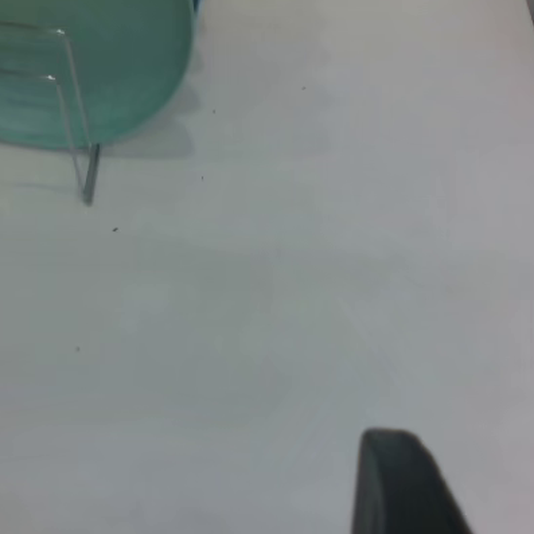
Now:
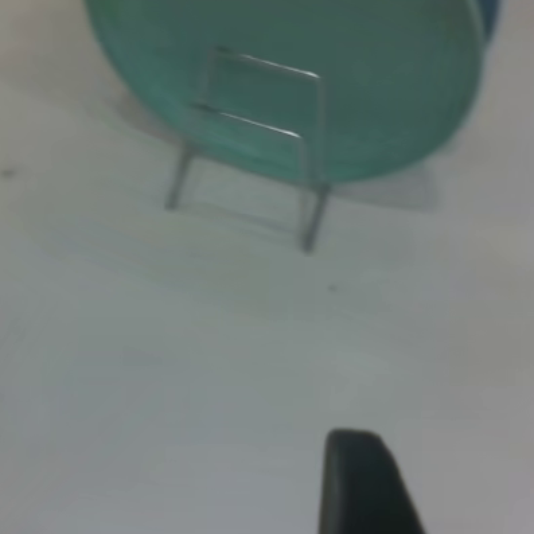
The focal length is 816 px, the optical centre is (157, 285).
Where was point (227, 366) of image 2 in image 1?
[33, 312]
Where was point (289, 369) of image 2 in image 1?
[89, 304]
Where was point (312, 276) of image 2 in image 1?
[97, 224]
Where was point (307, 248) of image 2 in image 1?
[87, 203]
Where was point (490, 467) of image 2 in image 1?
[272, 349]
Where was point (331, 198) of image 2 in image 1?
[102, 158]
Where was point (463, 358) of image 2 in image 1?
[235, 268]
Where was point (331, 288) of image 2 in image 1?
[115, 231]
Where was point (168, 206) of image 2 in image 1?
out of view
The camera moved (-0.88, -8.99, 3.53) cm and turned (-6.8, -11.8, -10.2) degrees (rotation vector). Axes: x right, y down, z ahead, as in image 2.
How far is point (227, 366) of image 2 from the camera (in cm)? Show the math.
Same point in image 1: (33, 312)
Lens distortion: small
Without the rotation = (33, 312) rotated by (6.8, 11.8, 10.2) degrees = (207, 208)
Shift in y = 208 - 366 = -158 px
Pixels from centre = 208 - 285 = -77 px
Depth = (focal length * move down - pixels from centre * move ahead) / shift = (816 * (-8.99) - (-77) * 3.53) / (-158) = (-7335.84 - (-271.81)) / (-158) = -7064.03 / (-158) = 44.7 cm
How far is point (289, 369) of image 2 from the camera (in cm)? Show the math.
Same point in image 1: (89, 304)
Lens distortion: small
Without the rotation = (89, 304) rotated by (6.8, 11.8, 10.2) degrees = (263, 210)
Shift in y = 210 - 369 = -159 px
Pixels from centre = 210 - 285 = -75 px
Depth = (focal length * move down - pixels from centre * move ahead) / shift = (816 * (-8.99) - (-75) * 3.53) / (-159) = (-7335.84 - (-264.75)) / (-159) = -7071.09 / (-159) = 44.5 cm
